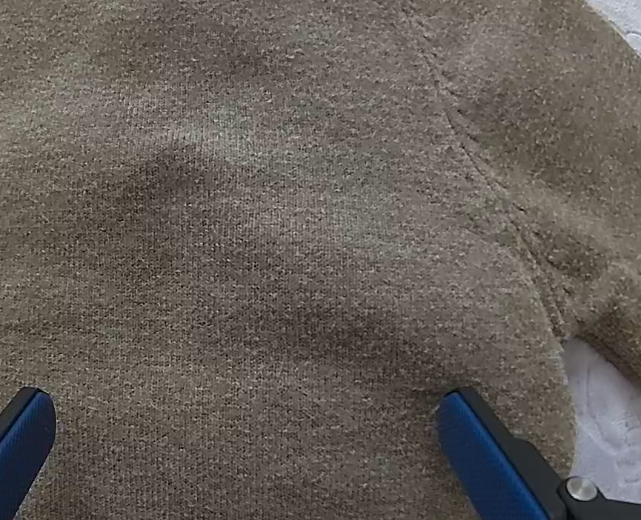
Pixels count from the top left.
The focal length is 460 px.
Prompt: What's the range from the camera to the sweater at (226,200) in millimetres? Return JSON.
Response: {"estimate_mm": 132}

Prompt: What's the range from the camera to the point at (224,267) in millimetres? Return JSON.
Response: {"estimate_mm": 127}

Prompt: What's the range from the camera to the point at (127,273) in millimetres? Return JSON.
Response: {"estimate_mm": 122}

Prompt: What's the range from the camera to the point at (498,447) in millimetres? Return JSON.
Response: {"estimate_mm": 89}

Prompt: What's the range from the camera to the point at (344,24) in millimetres? Return JSON.
Response: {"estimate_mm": 146}

Prompt: What's the range from the camera to the point at (599,255) in millimetres? Return JSON.
Response: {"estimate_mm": 143}

Prompt: Looking at this photo, what's the depth of the point at (471,295) in millimetres? Return JSON.
Response: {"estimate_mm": 135}

Prompt: Range to the point at (424,235) in millimetres? Return JSON.
Response: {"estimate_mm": 139}

